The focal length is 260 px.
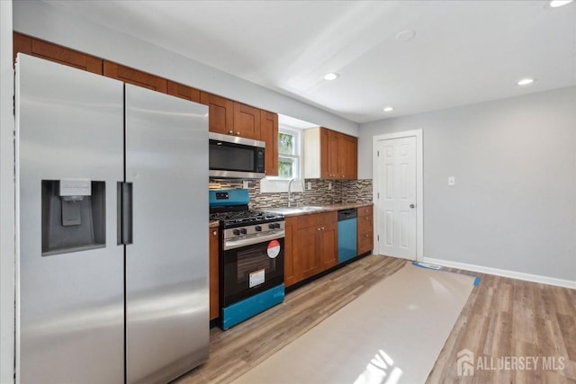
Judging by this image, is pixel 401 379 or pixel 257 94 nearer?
pixel 401 379

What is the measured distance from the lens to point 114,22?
1.82 metres

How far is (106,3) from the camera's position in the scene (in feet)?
5.39

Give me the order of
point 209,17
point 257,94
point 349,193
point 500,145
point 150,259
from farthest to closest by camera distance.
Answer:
point 349,193
point 500,145
point 257,94
point 209,17
point 150,259

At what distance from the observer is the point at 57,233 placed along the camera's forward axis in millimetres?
1284

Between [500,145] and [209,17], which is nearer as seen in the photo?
[209,17]

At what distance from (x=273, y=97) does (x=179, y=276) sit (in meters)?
2.31

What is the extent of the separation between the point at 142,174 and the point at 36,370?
3.32 feet

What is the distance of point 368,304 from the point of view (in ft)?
8.73

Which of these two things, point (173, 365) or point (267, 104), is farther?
point (267, 104)

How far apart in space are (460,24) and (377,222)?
3.29 meters

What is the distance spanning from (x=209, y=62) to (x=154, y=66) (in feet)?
1.66

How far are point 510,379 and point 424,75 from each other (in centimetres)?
268

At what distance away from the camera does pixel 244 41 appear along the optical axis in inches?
82.2

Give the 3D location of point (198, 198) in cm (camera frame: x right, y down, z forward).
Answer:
(-61, 4, 177)

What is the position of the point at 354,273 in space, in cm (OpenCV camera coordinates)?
(92, 114, 359)

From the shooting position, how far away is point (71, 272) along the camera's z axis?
49.3 inches

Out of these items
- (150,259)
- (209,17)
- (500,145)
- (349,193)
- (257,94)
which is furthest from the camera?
(349,193)

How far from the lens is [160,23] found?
1855 millimetres

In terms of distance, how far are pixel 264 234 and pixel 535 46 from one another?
9.43ft

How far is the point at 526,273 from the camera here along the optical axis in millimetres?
3344

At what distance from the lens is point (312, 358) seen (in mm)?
1846

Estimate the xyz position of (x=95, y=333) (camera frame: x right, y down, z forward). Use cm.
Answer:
(-99, 73, 133)
